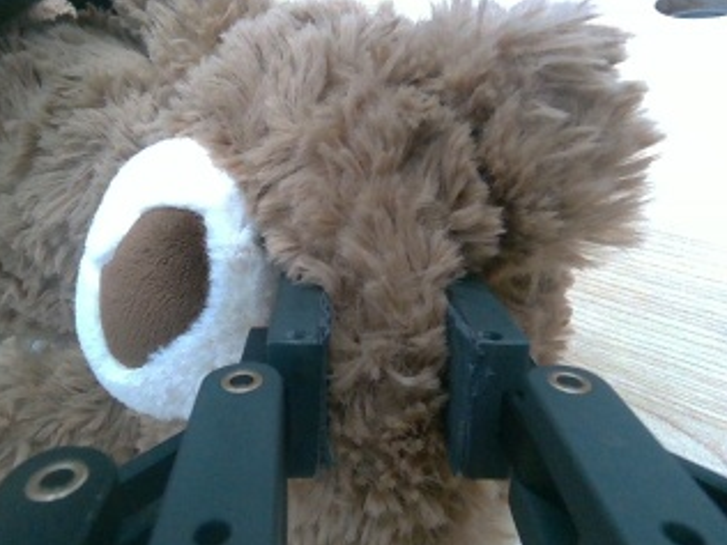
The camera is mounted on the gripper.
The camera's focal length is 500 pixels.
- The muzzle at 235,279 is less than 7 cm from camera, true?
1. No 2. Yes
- 1
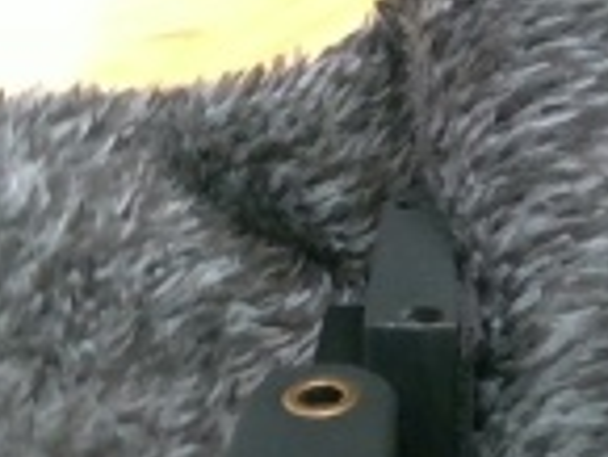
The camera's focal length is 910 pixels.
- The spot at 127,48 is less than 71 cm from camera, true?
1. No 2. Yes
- 2
